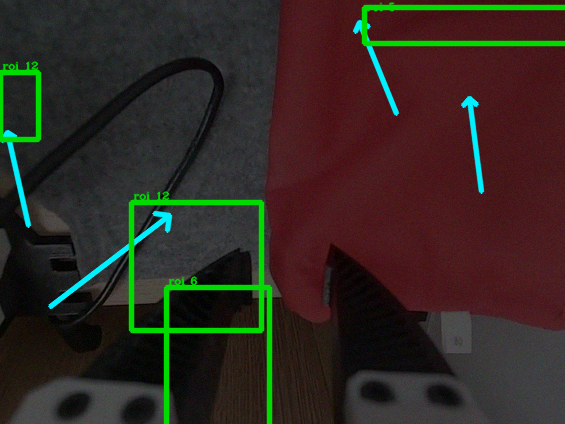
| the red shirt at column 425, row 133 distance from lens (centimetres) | 14.9 |
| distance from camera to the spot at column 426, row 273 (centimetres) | 16.5 |
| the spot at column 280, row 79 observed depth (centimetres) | 13.6 |
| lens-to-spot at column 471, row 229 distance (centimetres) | 16.5 |
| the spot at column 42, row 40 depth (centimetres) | 12.9 |
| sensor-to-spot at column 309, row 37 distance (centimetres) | 12.9 |
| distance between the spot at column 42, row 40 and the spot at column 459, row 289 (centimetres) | 17.9 |
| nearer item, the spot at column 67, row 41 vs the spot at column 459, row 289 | spot at column 67, row 41 |
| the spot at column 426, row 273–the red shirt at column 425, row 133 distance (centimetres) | 5.7 |
